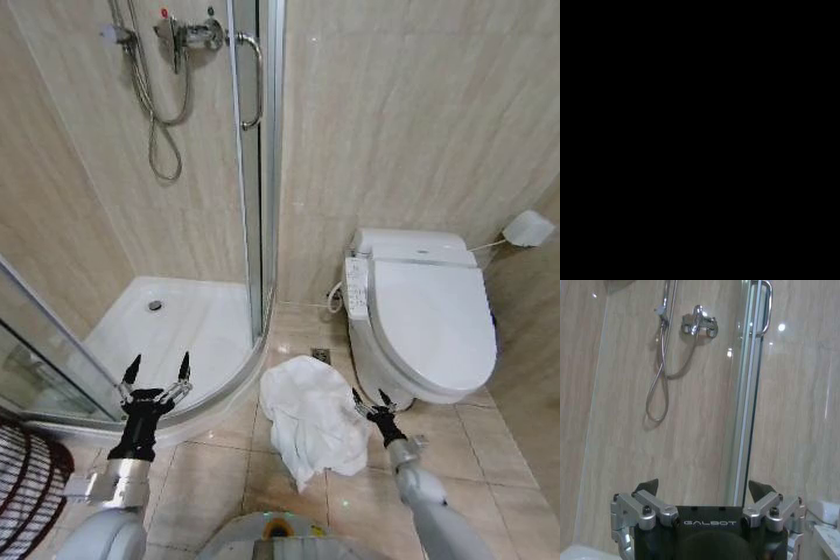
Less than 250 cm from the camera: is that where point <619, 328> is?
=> yes
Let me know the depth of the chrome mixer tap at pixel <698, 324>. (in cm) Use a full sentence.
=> The depth at the chrome mixer tap at pixel <698, 324> is 98.4 cm.
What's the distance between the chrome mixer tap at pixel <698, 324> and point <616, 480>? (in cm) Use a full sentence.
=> The distance separating the chrome mixer tap at pixel <698, 324> and point <616, 480> is roughly 75.4 cm.
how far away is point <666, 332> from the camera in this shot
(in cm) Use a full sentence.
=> Seen from the camera, point <666, 332> lies at a depth of 104.3 cm.
